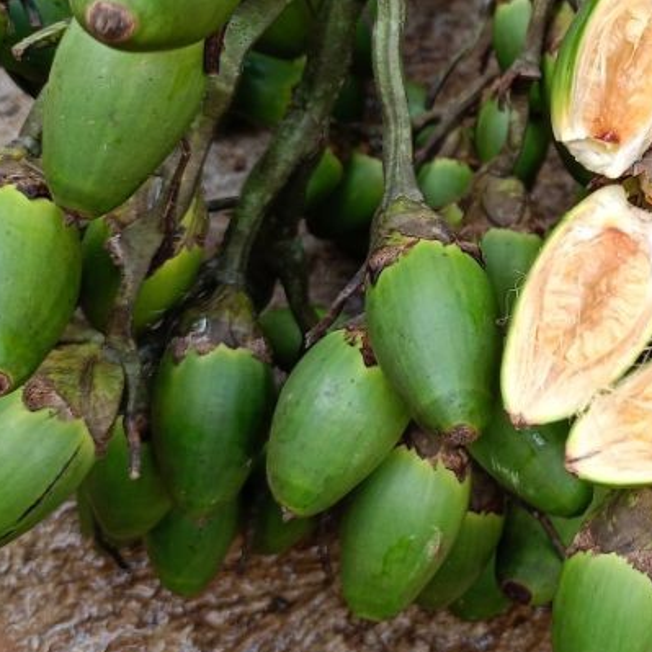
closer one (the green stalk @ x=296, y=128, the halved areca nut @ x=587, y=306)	the halved areca nut
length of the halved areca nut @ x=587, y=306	4.8 cm
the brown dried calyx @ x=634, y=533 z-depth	42.5 cm
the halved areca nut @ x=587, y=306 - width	2.7 cm
